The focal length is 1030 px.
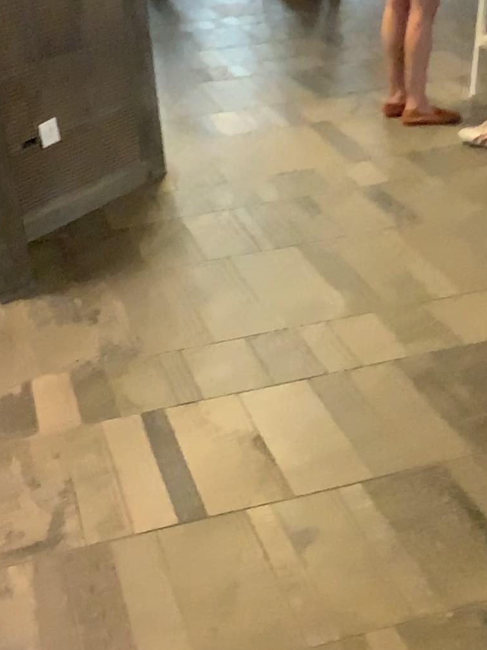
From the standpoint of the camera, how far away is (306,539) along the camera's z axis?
2173mm

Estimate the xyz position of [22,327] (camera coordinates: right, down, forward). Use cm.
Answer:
(-69, 1, 321)

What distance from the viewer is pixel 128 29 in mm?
4088

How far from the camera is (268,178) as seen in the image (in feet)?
13.9

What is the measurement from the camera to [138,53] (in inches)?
164

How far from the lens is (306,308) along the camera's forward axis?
3188mm

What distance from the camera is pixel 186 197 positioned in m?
4.12

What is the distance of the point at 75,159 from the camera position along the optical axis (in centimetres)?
402

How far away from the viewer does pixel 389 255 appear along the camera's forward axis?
349 cm

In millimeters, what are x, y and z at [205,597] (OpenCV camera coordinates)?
(-75, 545, 2035)

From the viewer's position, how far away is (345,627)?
6.34 ft

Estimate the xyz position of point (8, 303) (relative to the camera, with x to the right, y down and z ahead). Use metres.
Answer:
(-0.77, -0.07, 3.37)
